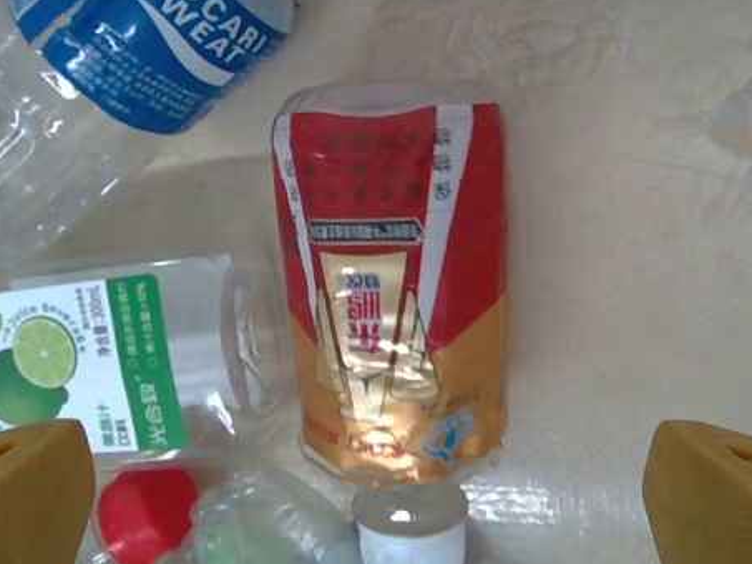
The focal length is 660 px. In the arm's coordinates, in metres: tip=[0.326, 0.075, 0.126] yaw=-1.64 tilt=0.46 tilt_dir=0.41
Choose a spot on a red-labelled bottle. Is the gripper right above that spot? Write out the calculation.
Red-labelled bottle: pixel (389, 286)
Spot straight below the gripper: (425, 348)
Offset right in the image ≈ -0.008 m
Offset up in the image ≈ 0.014 m
Image right, in the arm's axes = (cos(yaw), sin(yaw)) = (cos(-1.64), sin(-1.64)) = (-0.069, -0.998)
Image up, in the arm's axes = (-sin(yaw), cos(yaw)) = (0.998, -0.069)
Move = offset right × image right + offset up × image up = -0.008 × (-0.069, -0.998) + 0.014 × (0.998, -0.069) = (0.015, 0.007) m
Target = tip + move = (0.326, 0.075) + (0.015, 0.007) = (0.341, 0.082) m
Length of the move = √(0.015² + 0.007²) = 0.017 m
Lined up (within 0.02 m)? 0.017 < 0.02, so yes
